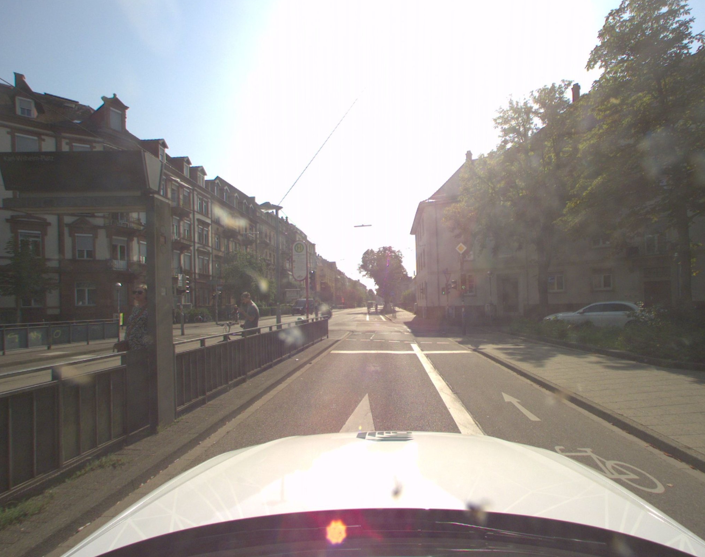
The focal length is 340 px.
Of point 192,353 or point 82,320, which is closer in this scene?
point 192,353

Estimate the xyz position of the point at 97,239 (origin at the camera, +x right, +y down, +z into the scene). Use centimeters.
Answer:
(-2065, -306, 2988)

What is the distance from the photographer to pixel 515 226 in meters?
22.7

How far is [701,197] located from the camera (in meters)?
8.01

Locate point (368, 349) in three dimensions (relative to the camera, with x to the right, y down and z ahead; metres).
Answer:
(0.59, 2.43, 11.64)

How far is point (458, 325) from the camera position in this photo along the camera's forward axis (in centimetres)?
2376

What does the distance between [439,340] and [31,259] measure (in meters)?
28.0

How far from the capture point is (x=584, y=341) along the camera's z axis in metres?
9.45

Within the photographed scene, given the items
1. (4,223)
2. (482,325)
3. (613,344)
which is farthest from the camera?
(4,223)

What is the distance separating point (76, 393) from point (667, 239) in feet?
92.0

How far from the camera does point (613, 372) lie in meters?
6.03

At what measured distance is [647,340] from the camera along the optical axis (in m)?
6.86

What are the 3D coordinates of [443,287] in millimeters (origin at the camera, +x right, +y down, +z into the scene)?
(6942, 651, 25000)

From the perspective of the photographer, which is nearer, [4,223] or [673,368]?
[673,368]

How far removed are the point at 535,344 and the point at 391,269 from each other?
1911 inches

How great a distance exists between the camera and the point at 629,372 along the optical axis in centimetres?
598

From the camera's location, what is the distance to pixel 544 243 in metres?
22.2

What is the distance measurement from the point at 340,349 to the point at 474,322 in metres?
15.7

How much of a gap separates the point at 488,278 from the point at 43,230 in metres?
35.5

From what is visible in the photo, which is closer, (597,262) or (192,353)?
(192,353)

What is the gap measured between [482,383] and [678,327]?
17.0 feet

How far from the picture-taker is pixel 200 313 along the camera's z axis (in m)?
35.5

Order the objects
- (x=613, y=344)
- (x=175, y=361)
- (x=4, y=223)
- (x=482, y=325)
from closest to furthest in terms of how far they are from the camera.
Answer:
(x=175, y=361) < (x=613, y=344) < (x=482, y=325) < (x=4, y=223)
